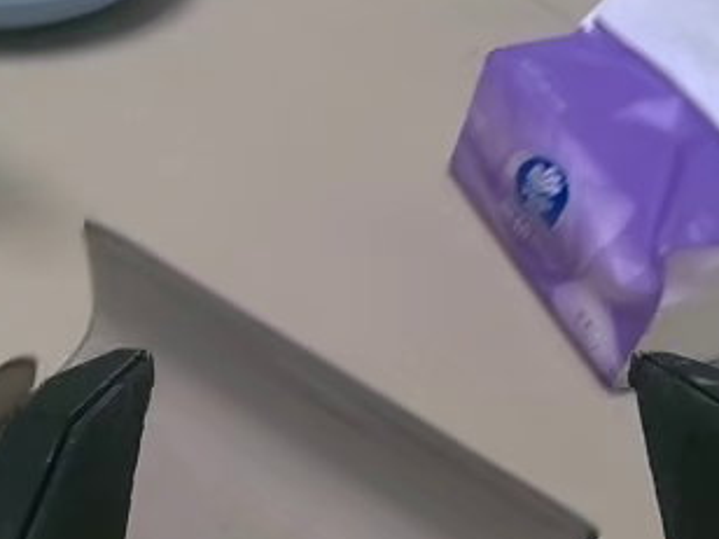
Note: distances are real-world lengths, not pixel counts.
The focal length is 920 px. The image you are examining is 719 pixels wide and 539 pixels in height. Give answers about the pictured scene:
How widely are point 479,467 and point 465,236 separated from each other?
14.6cm

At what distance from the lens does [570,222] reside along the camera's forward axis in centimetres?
31.4

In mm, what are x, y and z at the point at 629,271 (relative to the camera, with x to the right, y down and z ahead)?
(84, 1, 296)

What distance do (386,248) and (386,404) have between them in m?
0.119

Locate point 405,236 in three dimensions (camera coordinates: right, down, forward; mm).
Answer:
(17, -12, 349)

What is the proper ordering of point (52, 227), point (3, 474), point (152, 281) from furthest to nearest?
point (52, 227) → point (152, 281) → point (3, 474)

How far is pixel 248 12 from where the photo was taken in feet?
1.436

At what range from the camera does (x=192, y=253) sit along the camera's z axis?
31.7 cm

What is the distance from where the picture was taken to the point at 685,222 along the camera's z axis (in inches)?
11.65

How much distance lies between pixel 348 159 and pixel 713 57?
0.449 feet

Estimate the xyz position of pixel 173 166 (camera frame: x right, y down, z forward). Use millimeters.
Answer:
(-70, -39, 347)

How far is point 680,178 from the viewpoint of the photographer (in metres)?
0.308

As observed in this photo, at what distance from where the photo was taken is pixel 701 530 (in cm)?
10.4

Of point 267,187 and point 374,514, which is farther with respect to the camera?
point 267,187

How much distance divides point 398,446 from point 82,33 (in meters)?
0.251

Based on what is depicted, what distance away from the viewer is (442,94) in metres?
0.427

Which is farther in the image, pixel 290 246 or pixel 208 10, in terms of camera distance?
pixel 208 10

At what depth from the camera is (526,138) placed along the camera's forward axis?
13.02 inches

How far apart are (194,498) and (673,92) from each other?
0.701 feet

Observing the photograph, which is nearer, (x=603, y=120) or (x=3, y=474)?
(x=3, y=474)

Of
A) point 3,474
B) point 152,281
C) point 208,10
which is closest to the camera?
point 3,474

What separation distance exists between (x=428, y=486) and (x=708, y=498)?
14.3 centimetres

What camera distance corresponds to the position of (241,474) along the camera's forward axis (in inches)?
10.13
